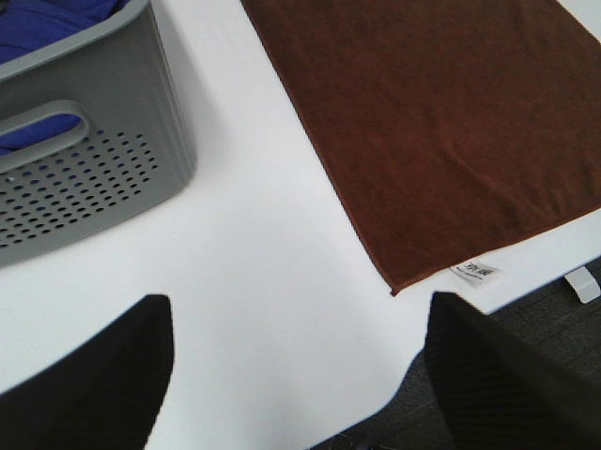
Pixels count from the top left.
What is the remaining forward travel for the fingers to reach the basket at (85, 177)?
Approx. 20.8 centimeters.

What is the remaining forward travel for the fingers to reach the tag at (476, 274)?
Approx. 22.8 centimeters.

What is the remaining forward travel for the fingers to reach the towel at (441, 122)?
Approx. 34.9 centimeters.

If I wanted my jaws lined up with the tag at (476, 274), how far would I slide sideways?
14.7 centimeters to the right.

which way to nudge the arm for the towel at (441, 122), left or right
Right.

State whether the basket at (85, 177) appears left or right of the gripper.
Left.

